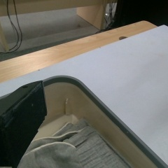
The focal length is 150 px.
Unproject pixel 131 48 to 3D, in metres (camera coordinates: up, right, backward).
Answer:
(0.121, 0.158, -0.492)

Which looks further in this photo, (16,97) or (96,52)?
(96,52)

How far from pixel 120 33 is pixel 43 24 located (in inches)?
68.69

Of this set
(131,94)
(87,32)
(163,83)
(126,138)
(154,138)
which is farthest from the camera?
(87,32)

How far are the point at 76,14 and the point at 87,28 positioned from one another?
47.1 cm

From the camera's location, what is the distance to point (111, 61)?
0.43 metres

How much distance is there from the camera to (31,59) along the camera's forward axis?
450 millimetres

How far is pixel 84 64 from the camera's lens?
41.6 cm

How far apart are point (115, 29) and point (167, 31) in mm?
220

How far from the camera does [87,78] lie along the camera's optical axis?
0.38 metres

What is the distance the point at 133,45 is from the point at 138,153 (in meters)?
0.41

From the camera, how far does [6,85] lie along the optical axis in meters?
0.35

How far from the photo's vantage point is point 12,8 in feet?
4.47

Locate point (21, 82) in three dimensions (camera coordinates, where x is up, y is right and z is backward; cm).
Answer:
(0.2, -13.6, -35.8)

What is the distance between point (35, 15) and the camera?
2268 mm

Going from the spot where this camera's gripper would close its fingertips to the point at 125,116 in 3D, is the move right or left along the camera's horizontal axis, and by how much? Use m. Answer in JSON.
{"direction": "right", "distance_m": 0.062}

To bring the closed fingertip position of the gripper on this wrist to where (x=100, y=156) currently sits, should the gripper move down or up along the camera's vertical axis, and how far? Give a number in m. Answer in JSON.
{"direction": "down", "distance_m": 0.112}

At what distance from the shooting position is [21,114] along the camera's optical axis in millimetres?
73

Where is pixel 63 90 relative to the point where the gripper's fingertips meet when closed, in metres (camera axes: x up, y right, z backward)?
(-0.009, -0.058, -0.152)

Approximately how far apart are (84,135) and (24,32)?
76.10 inches

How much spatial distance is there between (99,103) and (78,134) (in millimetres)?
80

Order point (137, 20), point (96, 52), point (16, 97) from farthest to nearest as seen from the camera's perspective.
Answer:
point (137, 20) → point (96, 52) → point (16, 97)

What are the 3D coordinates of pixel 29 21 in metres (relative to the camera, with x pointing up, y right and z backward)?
(0.820, -0.716, -2.110)

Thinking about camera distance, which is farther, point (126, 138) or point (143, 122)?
point (143, 122)

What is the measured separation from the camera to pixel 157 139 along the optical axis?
0.27 metres

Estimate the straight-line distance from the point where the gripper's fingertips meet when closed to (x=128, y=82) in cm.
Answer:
28.1

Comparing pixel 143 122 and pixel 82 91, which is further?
pixel 143 122
